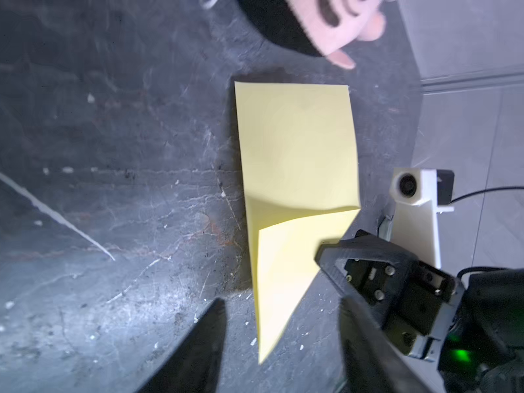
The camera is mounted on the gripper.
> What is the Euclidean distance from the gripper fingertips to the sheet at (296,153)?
4 inches
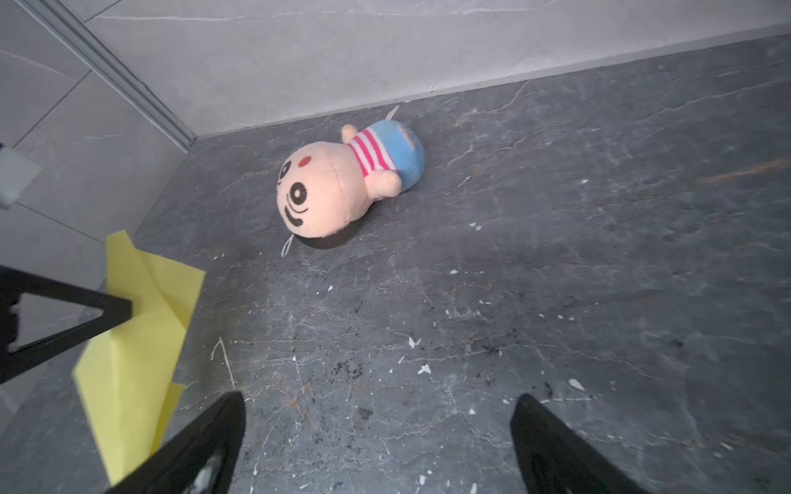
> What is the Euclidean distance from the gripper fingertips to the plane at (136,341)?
10 inches
